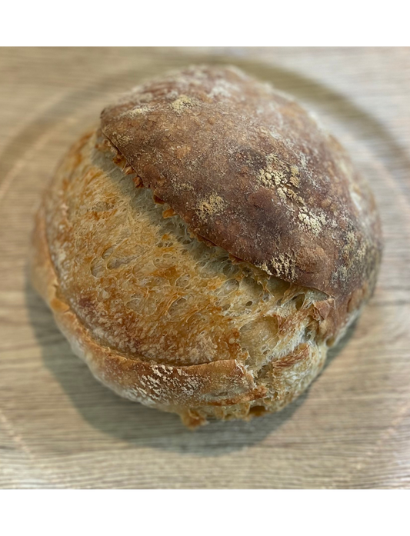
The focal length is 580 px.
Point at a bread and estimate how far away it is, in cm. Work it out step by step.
Position in the image: (206, 245)
Edge pixels: (194, 427), (218, 67)
Span in the image = √((218 − 194)² + (427 − 67)²) = 361 px
Physical span ≈ 21.0 cm
Distance = focal length × physical span ÷ span in the image = 580 × 21.0 ÷ 361 = 33.7 cm
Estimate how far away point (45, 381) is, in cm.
41.8
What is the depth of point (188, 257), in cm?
33.4
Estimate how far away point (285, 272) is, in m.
0.326
